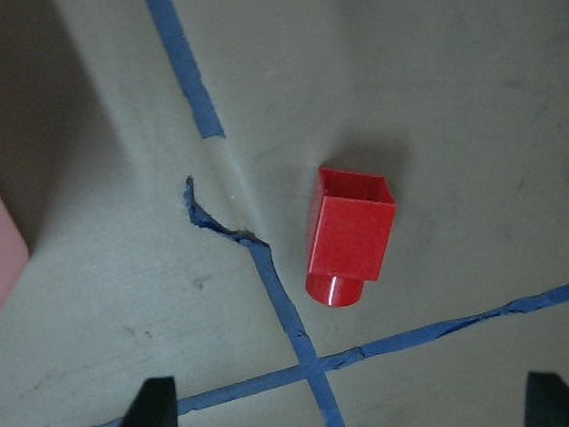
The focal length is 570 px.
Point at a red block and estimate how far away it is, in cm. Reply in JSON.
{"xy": [354, 202], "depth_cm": 23.0}
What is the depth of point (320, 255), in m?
0.238
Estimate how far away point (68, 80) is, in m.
0.239
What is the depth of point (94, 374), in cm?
29.7
